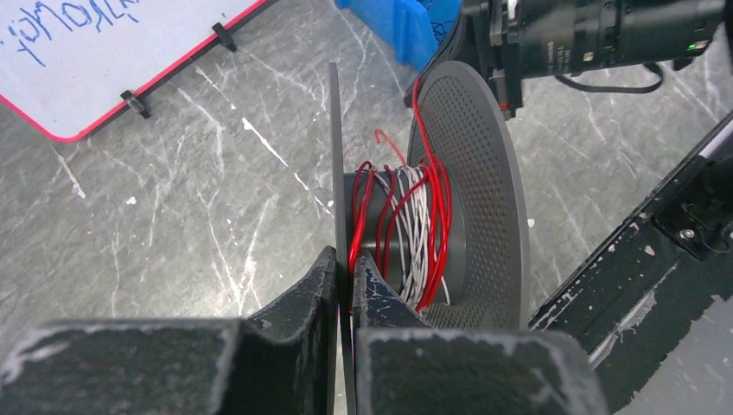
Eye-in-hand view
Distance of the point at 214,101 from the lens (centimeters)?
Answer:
52.2 centimeters
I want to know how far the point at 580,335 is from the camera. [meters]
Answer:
0.408 meters
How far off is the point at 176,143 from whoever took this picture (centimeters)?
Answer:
50.4 centimeters
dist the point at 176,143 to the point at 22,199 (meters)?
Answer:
0.214 meters
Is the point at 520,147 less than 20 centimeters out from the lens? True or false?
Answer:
false
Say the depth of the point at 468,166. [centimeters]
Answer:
18.1 centimeters
